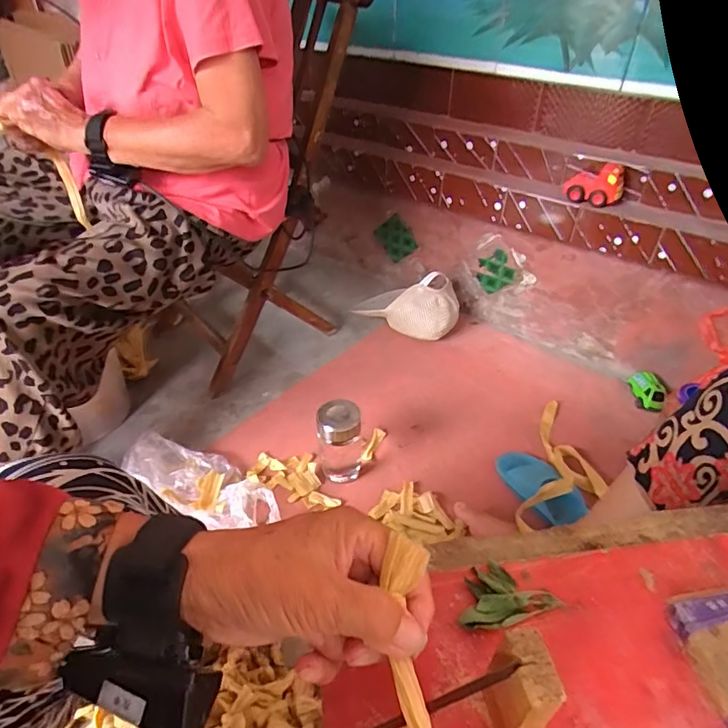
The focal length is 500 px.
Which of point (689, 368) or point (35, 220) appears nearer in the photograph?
point (35, 220)

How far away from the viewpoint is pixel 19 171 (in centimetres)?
82.3

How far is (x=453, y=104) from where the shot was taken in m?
1.101

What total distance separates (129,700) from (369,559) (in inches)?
5.01

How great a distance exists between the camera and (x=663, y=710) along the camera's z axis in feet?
0.918

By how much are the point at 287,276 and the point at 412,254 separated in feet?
1.191

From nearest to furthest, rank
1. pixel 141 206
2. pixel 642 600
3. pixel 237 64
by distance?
1. pixel 642 600
2. pixel 237 64
3. pixel 141 206

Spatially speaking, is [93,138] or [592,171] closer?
[93,138]

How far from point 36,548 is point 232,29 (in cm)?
62.1

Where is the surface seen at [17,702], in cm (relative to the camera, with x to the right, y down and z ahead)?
(-24.6, 24.0, 35.6)

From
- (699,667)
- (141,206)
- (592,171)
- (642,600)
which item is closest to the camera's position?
(699,667)

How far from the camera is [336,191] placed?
1334 mm

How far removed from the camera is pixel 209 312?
1.297 m

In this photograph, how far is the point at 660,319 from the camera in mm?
1044

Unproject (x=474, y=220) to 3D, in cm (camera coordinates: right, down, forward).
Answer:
(25.8, -33.7, 117.4)

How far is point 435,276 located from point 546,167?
1.101 ft

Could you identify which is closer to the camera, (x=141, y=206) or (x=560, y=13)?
(x=141, y=206)

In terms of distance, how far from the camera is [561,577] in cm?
33.8

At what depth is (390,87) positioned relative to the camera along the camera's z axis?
1.134m

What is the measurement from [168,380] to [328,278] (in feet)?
1.814

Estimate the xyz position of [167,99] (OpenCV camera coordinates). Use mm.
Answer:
(-277, -372, 707)

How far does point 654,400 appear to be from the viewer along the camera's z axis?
3.413ft

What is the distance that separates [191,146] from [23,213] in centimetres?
39.3
